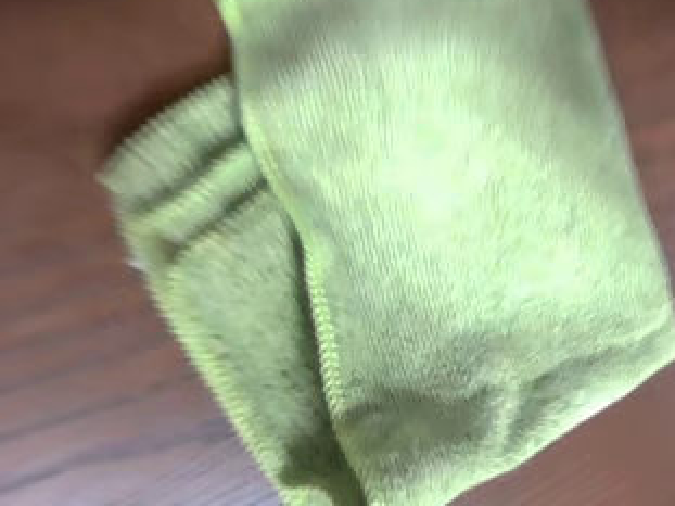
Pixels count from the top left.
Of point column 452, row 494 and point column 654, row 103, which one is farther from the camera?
Point column 654, row 103.
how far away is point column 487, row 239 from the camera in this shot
Approximately 22.6 cm.
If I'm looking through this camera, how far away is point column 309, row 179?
Approximately 21.0 cm.
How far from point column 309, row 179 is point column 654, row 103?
Approximately 15.0 cm.
